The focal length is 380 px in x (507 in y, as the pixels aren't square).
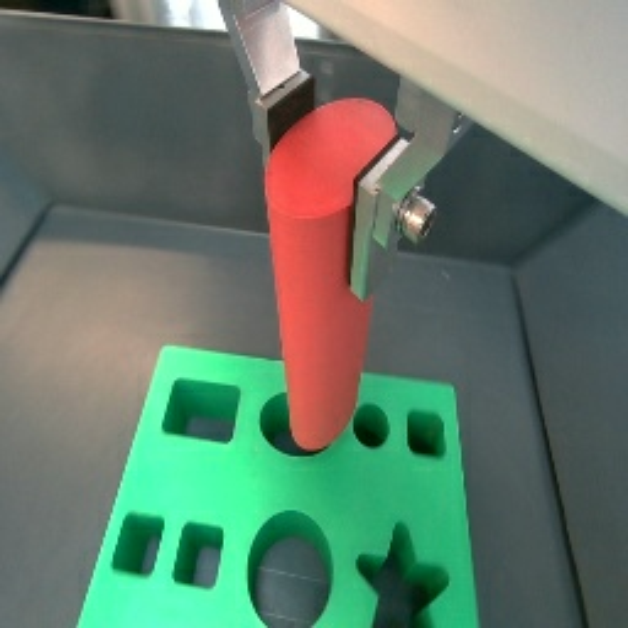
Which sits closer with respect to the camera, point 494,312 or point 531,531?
point 531,531

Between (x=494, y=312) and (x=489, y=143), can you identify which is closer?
(x=489, y=143)

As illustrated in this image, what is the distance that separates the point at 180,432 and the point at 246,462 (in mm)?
78

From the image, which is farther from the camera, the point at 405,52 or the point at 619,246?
the point at 619,246

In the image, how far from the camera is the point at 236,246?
0.432 metres

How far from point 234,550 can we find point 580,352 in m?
0.307

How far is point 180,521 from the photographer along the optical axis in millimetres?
247

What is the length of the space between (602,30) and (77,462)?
1.212ft

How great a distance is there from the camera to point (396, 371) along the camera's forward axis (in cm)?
36.0

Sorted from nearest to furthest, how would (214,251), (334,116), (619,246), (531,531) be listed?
(334,116) → (531,531) → (619,246) → (214,251)

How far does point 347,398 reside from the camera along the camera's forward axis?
0.649 ft

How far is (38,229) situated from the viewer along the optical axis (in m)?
0.440

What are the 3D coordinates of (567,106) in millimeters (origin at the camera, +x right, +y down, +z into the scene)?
(43, -26, 63)

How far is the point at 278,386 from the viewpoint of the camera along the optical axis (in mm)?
294

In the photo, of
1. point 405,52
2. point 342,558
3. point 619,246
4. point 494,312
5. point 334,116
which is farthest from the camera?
point 494,312

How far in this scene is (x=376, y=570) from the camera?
25.7cm

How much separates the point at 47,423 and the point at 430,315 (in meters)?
0.365

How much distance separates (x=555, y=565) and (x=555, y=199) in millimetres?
248

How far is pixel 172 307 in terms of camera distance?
39.0cm

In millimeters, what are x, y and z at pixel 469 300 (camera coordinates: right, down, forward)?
(172, -10, 402)

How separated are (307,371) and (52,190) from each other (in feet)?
1.423

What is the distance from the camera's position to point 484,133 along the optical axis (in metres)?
0.354

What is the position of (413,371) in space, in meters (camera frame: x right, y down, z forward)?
(0.100, 0.041, 0.361)
